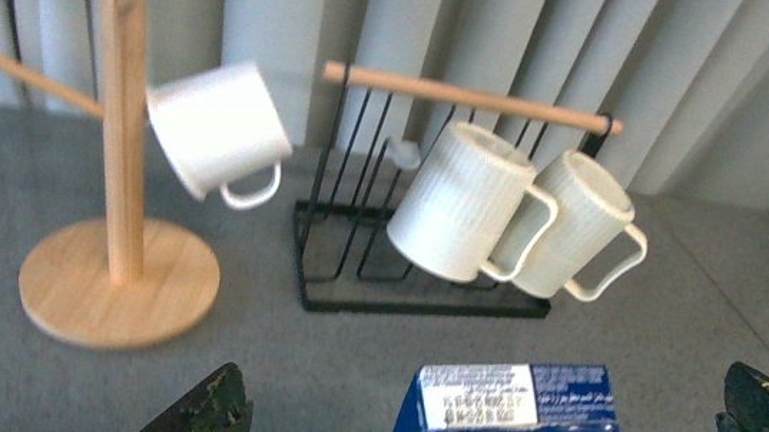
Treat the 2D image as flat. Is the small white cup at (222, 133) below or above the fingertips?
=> above
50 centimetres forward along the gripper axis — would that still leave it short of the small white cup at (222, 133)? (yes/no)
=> no
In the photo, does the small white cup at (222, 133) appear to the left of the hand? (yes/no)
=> yes
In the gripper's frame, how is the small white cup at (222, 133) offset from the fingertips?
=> 12.8 centimetres to the left; 3.9 centimetres down; 25.1 centimetres forward
